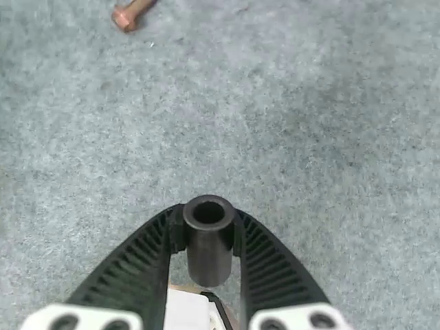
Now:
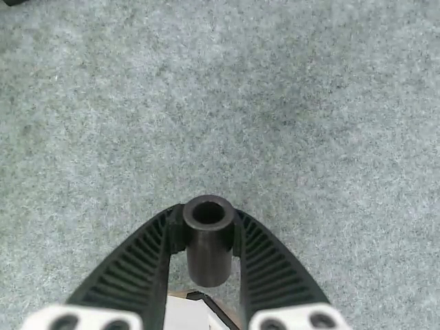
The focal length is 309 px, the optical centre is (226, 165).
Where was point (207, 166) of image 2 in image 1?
[263, 178]
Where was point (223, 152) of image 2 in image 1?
[283, 171]
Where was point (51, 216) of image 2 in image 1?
[101, 176]
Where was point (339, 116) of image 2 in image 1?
[405, 175]
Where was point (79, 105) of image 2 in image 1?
[164, 78]
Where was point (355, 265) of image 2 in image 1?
[365, 319]
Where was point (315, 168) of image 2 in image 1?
[364, 216]
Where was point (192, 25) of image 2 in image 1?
[299, 38]
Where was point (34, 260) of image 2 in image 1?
[71, 211]
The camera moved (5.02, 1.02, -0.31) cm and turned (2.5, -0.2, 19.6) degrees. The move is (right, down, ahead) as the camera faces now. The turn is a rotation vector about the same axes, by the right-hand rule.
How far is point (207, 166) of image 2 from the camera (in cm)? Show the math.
Match in image 1: (263, 178)
Lens distortion: small
With the camera's turn undone = (263, 178) rotated by (-2.5, 0.2, -19.6) degrees = (269, 178)
Disparity in x = 269 − 207 = 62 px
Pixels from centre = 269 − 226 = 43 px
Depth = (focal length × move right − pixels from centre × move ahead) / disparity = (309 × 5.02 − 43 × (-0.31)) / 62 = (1551.18 − (-13.33)) / 62 = 1564.51 / 62 = 25.2 cm
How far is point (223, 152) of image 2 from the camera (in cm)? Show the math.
Match in image 1: (283, 171)
Lens distortion: small
With the camera's turn undone = (283, 171) rotated by (-2.5, 0.2, -19.6) degrees = (285, 165)
Disparity in x = 285 − 223 = 62 px
Pixels from centre = 285 − 226 = 59 px
Depth = (focal length × move right − pixels from centre × move ahead) / disparity = (309 × 5.02 − 59 × (-0.31)) / 62 = (1551.18 − (-18.29)) / 62 = 1569.47 / 62 = 25.3 cm
